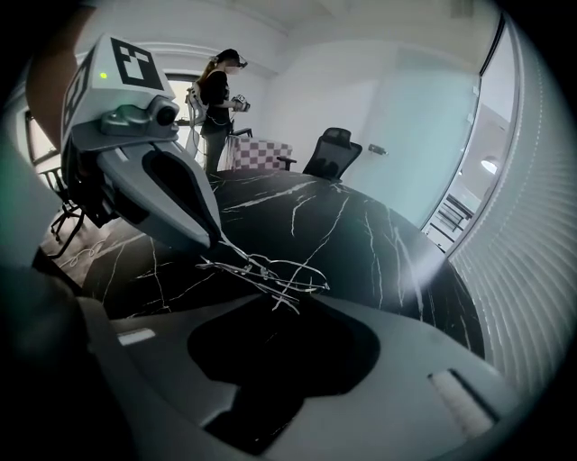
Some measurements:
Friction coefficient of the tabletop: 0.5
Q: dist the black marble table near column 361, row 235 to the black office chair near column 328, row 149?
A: 147.1 cm
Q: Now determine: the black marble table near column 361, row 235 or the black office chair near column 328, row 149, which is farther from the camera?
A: the black office chair
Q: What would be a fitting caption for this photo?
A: A gripper's view of thin, pale strands over a dark, veined table in a bright office.
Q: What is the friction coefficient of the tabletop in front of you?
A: The tabletop's friction coefficient is 0.5.
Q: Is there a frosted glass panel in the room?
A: Yes, there is a frosted glass panel with a handle beyond the table.
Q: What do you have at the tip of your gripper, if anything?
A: A loose tangle of thin, whitish strands is at the gripper's tip.
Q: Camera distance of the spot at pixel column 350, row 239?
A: 24.1 cm
